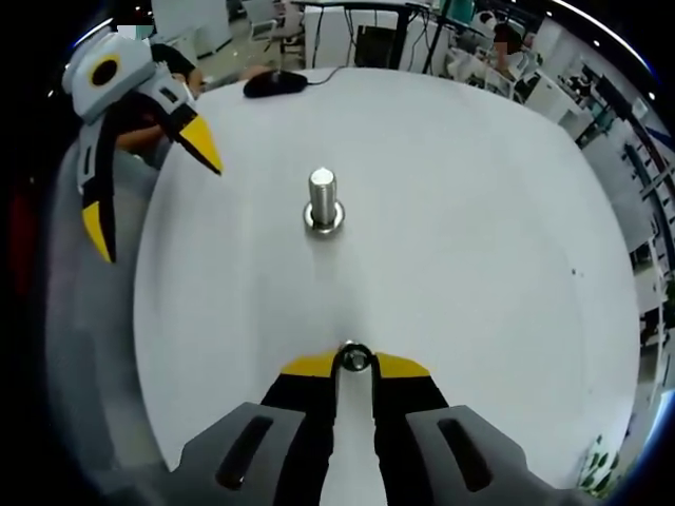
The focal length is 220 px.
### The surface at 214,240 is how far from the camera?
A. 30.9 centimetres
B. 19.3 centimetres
B. 19.3 centimetres

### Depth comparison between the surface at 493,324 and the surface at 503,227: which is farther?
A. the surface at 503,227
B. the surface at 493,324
A. the surface at 503,227

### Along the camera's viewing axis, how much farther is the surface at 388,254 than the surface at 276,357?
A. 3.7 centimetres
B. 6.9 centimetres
A. 3.7 centimetres

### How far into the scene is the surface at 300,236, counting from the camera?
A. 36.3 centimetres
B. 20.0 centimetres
B. 20.0 centimetres

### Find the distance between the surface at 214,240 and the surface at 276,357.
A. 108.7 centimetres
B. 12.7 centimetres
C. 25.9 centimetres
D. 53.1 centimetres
B. 12.7 centimetres

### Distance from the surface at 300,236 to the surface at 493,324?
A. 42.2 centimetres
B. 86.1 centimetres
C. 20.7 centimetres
C. 20.7 centimetres

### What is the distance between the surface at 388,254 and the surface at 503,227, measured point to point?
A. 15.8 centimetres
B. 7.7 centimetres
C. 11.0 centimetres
A. 15.8 centimetres

